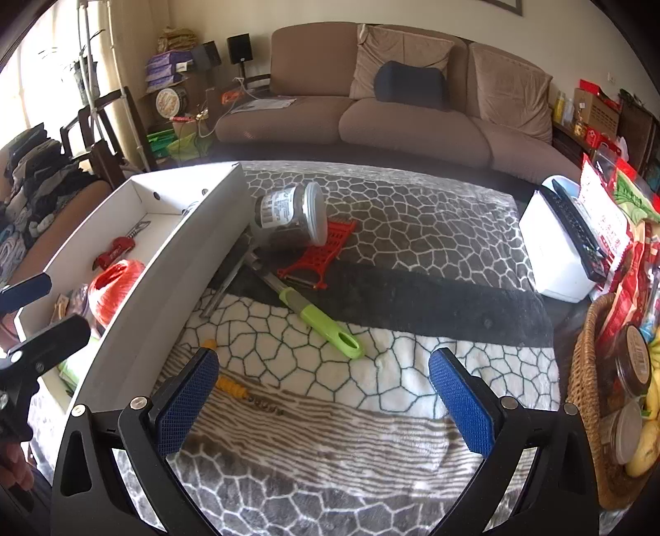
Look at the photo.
From the camera, how far is pixel (278, 126) in cm? Just the number.
=> 94.1
What's the z-distance of pixel (435, 216) from the camera in cm? Just the number.
=> 41.2
how far is it pixel (341, 89) to pixel (278, 126)
Use cm. Just the number.
=> 54.5
Report the depth value at pixel (204, 410). Use cm. Just the number.
=> 21.8
As seen in the photo, which lies farther from the camera: pixel (347, 112) or pixel (341, 89)?
=> pixel (341, 89)
Judging from the image, how far is pixel (204, 410) from pixel (347, 112) in cm? Just the number.
=> 111.2
Identify whichever of pixel (418, 169) and pixel (321, 81) lies farther from the camera.
=> pixel (321, 81)
